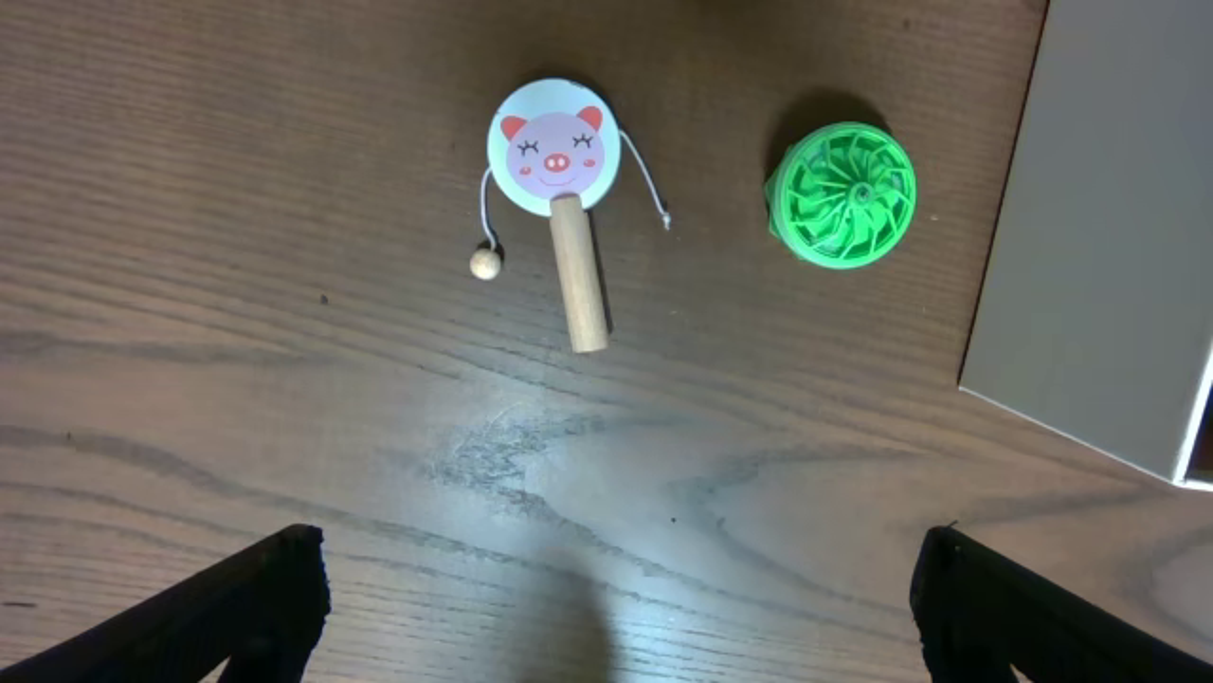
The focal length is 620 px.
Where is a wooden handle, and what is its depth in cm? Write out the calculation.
Location: (571, 219)
Opposite edges: (565, 196), (591, 349)
Size in pixels = √((591 - 565)² + (349 - 196)²) = 155 px
Physical size ≈ 5.8 cm
Depth = focal length · physical size / size in pixels = 620 · 5.8 / 155 = 23.2 cm
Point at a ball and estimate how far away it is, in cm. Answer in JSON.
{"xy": [486, 262], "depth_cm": 23.9}
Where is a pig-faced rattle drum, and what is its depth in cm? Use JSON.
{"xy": [554, 131], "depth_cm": 22.8}
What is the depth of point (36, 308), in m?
0.245
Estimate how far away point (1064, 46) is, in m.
0.233
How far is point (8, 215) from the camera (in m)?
0.239
